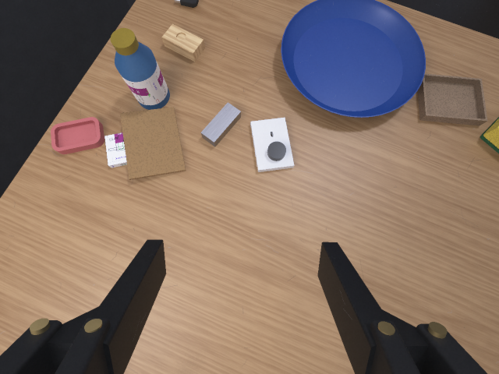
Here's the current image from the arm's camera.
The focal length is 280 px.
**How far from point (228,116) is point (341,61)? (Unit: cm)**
22.1 centimeters

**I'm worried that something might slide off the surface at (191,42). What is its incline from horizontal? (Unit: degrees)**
0°

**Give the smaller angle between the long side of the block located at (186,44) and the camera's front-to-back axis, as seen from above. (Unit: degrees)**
64°

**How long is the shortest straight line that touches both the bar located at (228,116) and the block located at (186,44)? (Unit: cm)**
10.7 centimeters

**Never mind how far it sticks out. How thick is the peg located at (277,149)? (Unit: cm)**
2.8 centimeters

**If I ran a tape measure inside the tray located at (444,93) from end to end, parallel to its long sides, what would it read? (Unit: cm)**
9.3 centimeters

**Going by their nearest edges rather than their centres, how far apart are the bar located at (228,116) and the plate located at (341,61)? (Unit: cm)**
9.3 centimeters

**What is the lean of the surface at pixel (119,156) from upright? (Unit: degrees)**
90°

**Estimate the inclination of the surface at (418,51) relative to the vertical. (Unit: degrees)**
38°

